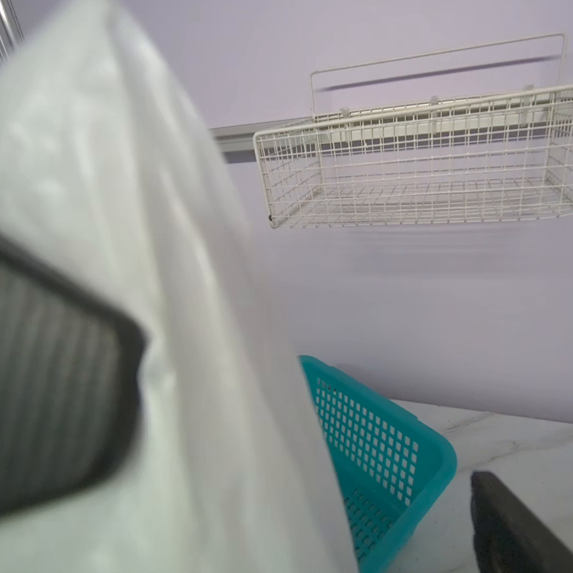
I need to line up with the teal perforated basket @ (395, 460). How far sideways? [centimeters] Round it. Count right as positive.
+8
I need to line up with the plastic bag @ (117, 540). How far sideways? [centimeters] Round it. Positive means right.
-3
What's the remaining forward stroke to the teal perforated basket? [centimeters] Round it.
21
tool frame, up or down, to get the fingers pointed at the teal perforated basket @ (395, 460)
down
